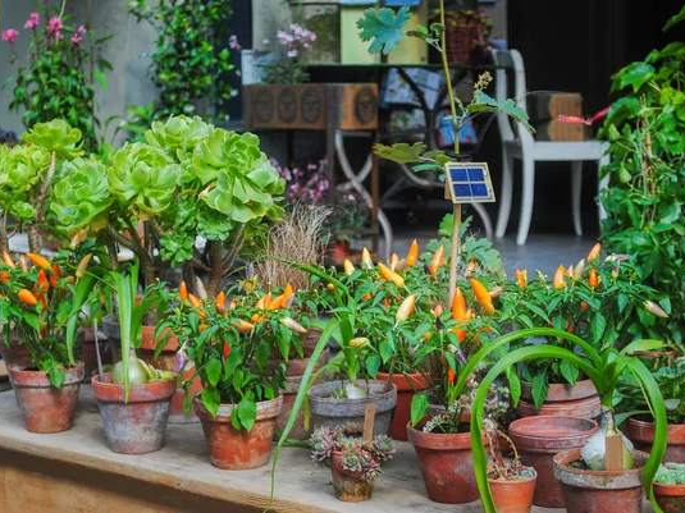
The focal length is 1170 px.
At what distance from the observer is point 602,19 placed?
32.2 ft

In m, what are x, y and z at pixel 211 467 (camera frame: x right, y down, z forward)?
(-0.30, 0.49, 2.71)

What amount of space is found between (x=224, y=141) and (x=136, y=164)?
220 mm

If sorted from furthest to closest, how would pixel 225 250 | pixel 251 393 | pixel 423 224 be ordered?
pixel 423 224, pixel 225 250, pixel 251 393

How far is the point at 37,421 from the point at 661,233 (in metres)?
1.99

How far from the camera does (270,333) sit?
266 cm

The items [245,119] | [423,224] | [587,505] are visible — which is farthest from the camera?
[423,224]

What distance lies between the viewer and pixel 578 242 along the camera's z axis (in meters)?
7.22

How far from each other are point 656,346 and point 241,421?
92cm

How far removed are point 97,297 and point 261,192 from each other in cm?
57

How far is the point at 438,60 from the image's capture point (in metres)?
7.52

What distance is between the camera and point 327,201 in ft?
19.6

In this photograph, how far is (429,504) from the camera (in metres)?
2.44

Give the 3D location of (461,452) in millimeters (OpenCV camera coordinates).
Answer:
(244, 401, 2405)

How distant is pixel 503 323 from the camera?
2726 mm

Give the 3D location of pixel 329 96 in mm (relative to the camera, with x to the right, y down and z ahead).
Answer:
(-64, -794, 5824)

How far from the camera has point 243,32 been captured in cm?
692

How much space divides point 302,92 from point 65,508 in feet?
10.8

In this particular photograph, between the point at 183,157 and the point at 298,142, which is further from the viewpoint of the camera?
the point at 298,142

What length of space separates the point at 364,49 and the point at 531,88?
3557 mm

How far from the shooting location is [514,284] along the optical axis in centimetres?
283

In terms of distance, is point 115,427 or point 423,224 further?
point 423,224
